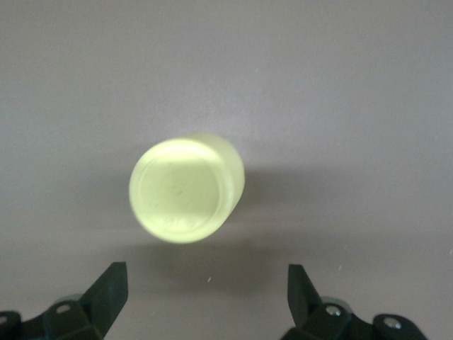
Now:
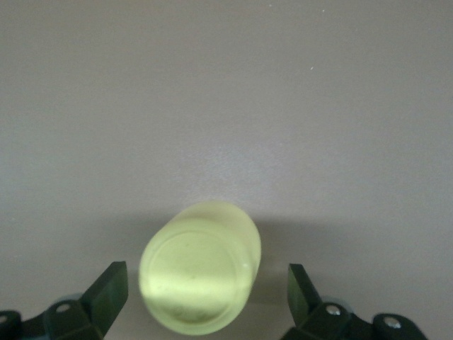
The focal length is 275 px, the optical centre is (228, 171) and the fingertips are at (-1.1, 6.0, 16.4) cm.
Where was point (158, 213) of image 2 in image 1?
[143, 149]
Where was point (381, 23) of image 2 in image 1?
out of view
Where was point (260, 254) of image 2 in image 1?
[245, 183]
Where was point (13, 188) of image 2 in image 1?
out of view
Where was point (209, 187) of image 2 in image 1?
[190, 119]
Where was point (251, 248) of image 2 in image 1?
[233, 171]
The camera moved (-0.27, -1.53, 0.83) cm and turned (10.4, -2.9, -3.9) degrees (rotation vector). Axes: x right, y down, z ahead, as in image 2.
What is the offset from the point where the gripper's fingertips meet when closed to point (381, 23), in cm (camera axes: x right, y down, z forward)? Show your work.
Match in image 1: out of view, so can't triangulate
Depth by eye ≈ 23.0 cm
Right of the camera ≈ 13.0 cm
Down from the camera ≈ -12.6 cm
Offset = (right, down, depth) − fingertips = (13.0, -12.6, 23.0) − (-1.1, 6.0, 16.4) = (14.1, -18.6, 6.6) cm
Would the fingertips close on that exact spot? no
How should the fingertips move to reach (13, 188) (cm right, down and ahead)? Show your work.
Match in image 1: out of view, so can't triangulate
Depth by eye ≈ 22.8 cm
Right of the camera ≈ -18.1 cm
Down from the camera ≈ 1.4 cm
Offset = (right, down, depth) − fingertips = (-18.1, 1.4, 22.8) − (-1.1, 6.0, 16.4) = (-17.0, -4.6, 6.4) cm
Would the fingertips close on that exact spot? no
